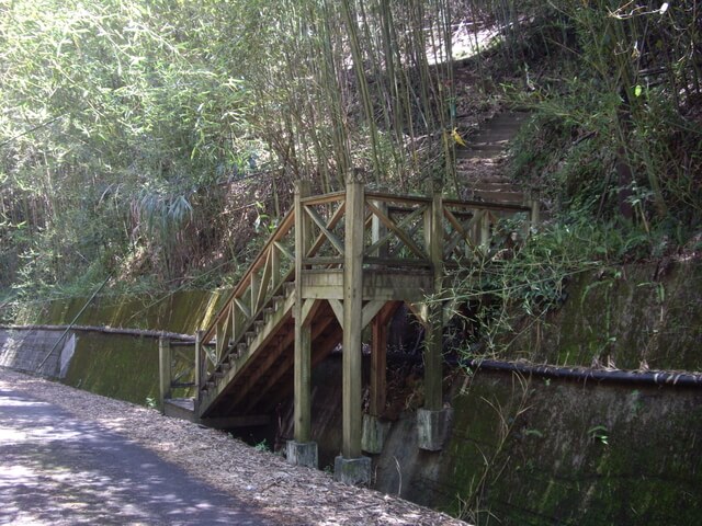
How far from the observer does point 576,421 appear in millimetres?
5207

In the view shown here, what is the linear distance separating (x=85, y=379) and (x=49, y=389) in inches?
34.8

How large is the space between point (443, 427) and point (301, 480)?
48.9 inches

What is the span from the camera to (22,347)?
1795 cm

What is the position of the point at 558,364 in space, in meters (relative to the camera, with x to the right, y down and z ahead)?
(1.54, 0.75, 5.64)

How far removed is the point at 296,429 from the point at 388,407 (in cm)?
87

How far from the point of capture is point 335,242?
6.34m

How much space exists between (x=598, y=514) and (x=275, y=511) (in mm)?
2105

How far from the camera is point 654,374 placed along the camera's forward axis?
4.83 m

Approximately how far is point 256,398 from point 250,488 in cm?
311

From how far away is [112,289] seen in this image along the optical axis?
592 inches

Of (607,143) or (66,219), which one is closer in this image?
(607,143)

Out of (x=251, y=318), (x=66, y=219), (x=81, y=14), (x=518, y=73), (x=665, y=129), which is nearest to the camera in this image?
(x=665, y=129)

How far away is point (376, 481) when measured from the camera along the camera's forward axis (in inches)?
266

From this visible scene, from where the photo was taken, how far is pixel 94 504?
5.18 metres

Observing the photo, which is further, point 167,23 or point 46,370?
point 46,370

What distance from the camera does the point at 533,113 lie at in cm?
970

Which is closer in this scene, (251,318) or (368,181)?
(251,318)

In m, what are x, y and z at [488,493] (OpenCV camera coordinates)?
(1.00, 1.68, 5.55)

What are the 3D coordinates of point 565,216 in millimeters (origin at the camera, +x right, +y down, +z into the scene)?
(2070, -450, 7344)

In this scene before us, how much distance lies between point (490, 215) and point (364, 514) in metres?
3.01

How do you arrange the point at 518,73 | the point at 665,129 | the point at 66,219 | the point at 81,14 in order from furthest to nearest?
1. the point at 66,219
2. the point at 518,73
3. the point at 81,14
4. the point at 665,129

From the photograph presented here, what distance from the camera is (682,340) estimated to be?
16.2ft
